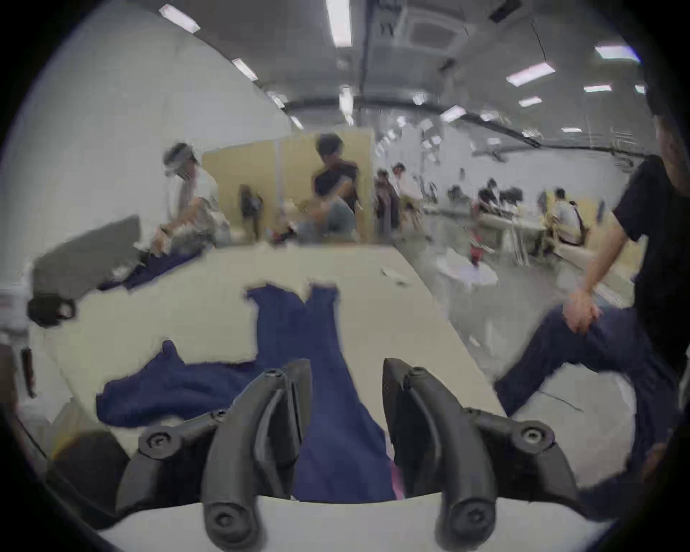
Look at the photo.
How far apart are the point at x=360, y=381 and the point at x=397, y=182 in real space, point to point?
Approx. 3.27 metres.
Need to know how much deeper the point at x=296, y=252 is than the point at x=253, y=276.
Approx. 0.29 metres.
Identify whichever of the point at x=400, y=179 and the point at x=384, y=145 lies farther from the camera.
The point at x=384, y=145.
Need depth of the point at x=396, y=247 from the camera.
Approx. 2.89 metres.
